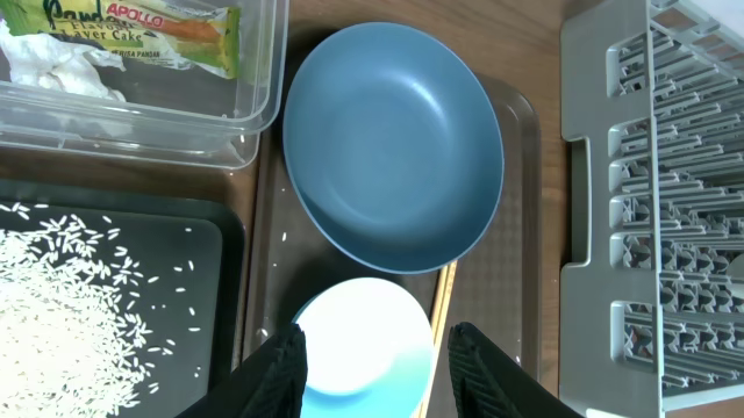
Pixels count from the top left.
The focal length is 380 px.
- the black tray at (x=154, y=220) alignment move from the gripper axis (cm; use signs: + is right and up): (-15, -5)
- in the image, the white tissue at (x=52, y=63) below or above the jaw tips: above
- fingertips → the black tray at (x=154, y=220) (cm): 22
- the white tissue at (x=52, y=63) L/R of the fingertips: left
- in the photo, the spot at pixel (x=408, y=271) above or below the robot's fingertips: above
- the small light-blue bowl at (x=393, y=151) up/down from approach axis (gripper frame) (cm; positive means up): -3
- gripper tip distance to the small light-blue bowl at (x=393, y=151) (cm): 27
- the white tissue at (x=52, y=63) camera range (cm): 21
